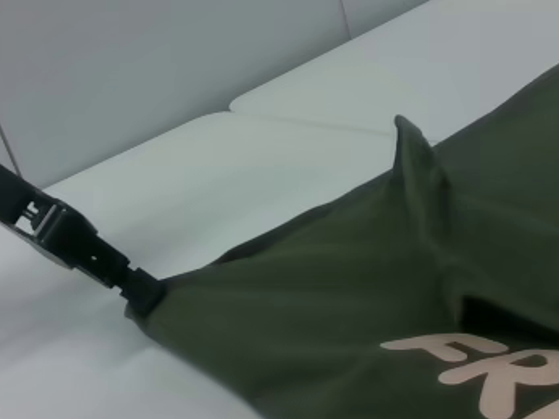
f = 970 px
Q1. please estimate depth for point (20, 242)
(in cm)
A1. 77.4 cm.

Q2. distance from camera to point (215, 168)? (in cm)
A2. 80.4 cm.

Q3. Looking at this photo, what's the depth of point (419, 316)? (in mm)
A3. 493 mm.

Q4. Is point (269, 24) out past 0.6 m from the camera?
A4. Yes.

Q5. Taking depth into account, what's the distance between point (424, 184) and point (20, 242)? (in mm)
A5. 342 mm.

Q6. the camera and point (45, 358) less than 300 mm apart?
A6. No.

